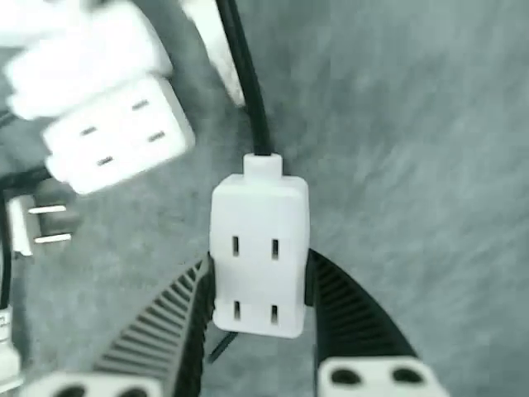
the white two-prong plug near (259,231) longest dimension:
2.2 inches
the white two-prong plug near (259,231) depth from viewpoint:
4.4 inches
width (the white two-prong plug near (259,231)):
1.2 inches
